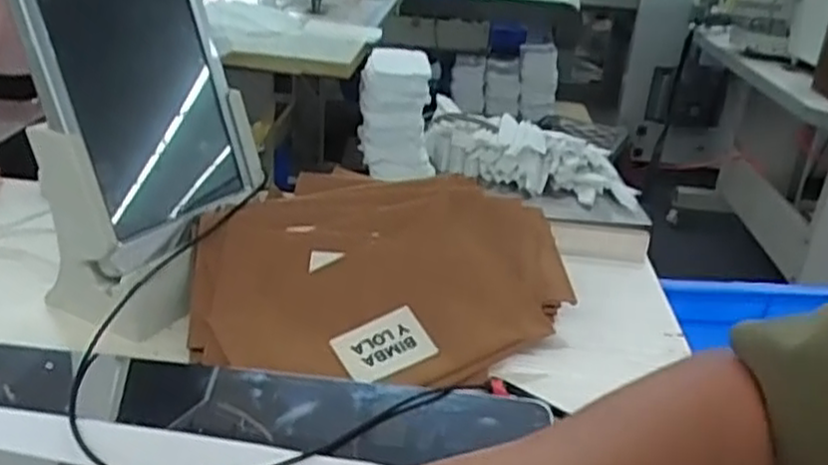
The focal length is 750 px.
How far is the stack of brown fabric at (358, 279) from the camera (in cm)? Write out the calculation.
Edges: (193, 269), (576, 296)
True size ≈ 27.2 cm
Size in the image = √((576 - 193)² + (296 - 269)²) = 384 px
Depth = focal length × true size / size in the image = 750 × 27.2 / 384 = 53.1 cm
